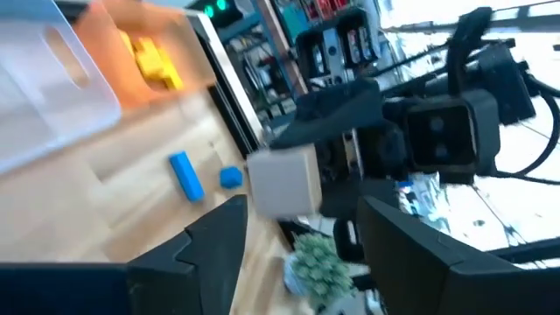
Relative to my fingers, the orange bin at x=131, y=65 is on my left.
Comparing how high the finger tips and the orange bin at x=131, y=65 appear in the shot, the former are lower.
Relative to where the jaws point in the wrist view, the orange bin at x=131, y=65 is 48 mm up.
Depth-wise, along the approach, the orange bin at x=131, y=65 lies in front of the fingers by 246 mm.
